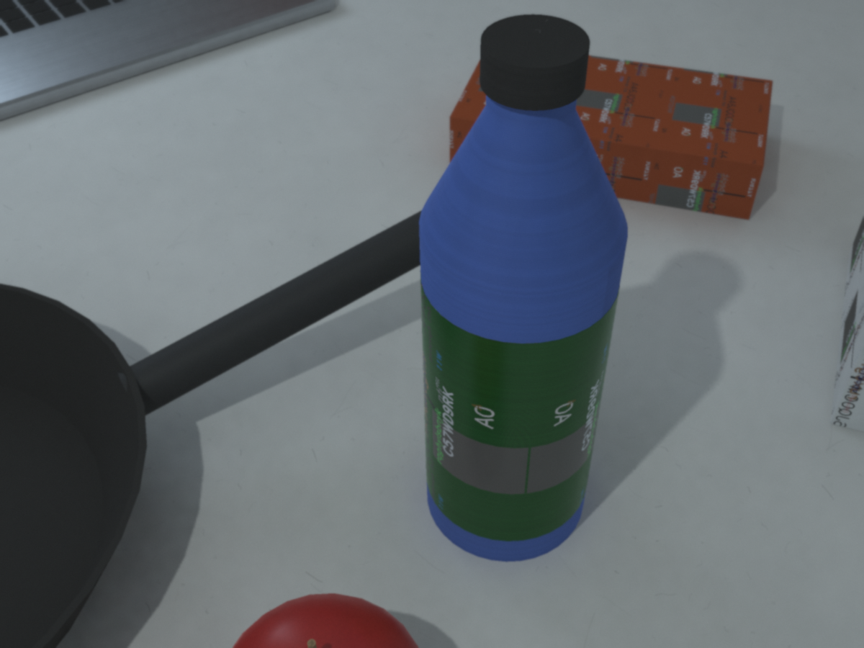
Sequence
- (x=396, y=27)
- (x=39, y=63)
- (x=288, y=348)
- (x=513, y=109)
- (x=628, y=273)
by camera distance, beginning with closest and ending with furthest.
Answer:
(x=513, y=109), (x=288, y=348), (x=628, y=273), (x=39, y=63), (x=396, y=27)

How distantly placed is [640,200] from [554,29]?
29.9cm

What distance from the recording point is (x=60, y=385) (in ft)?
1.455

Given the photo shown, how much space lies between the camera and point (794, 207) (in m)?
0.554

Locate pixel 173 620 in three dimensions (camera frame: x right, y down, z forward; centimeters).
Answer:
(-10.0, 11.5, 37.6)

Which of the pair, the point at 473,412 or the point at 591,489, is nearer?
the point at 473,412

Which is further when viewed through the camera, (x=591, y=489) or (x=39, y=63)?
(x=39, y=63)

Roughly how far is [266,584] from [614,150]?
0.991ft

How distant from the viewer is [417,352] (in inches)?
18.74

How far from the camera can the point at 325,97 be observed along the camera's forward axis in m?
0.643

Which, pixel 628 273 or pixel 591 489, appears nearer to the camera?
pixel 591 489

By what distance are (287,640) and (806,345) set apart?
0.986 feet

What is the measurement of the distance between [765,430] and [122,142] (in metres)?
0.417

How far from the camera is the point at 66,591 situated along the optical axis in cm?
38.1

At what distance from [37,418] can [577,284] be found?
0.908 ft

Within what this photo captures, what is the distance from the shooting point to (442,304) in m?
0.309

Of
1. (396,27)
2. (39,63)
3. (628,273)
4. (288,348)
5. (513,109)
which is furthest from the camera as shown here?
(396,27)

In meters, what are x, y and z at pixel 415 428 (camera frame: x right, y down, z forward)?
(-0.007, 0.047, 0.442)

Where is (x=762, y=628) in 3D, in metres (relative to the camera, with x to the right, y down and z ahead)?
(0.126, 0.116, 0.370)

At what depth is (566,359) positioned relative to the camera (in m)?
0.313

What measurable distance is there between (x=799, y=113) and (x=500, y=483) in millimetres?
390

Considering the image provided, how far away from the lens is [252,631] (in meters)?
0.311

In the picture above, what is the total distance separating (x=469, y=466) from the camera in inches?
13.99
